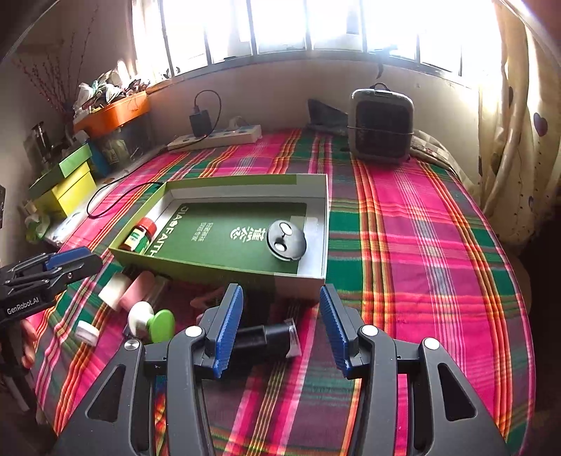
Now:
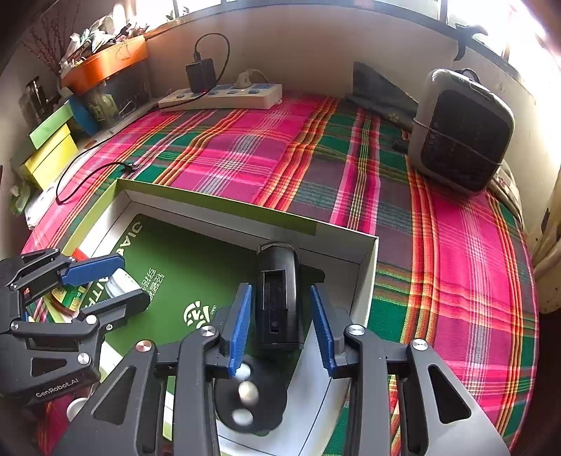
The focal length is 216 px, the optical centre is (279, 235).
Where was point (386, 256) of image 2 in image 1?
[340, 195]
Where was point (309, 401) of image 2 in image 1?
[315, 257]
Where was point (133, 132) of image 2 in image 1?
[152, 167]
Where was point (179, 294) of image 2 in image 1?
[225, 227]
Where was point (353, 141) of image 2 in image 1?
[313, 151]
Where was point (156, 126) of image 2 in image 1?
[172, 161]
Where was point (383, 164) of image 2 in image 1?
[334, 159]
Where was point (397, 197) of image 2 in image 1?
[344, 172]
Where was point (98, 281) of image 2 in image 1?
[158, 240]
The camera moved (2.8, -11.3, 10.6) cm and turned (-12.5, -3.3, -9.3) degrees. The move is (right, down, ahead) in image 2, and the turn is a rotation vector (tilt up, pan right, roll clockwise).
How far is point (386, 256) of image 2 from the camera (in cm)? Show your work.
Match in image 1: (340, 195)
Lens distortion: too large to triangulate
Depth by eye: about 15.1 cm
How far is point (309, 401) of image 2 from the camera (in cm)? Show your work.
Match in image 1: (315, 257)
Lens distortion: too large to triangulate
Depth by eye: about 9.7 cm
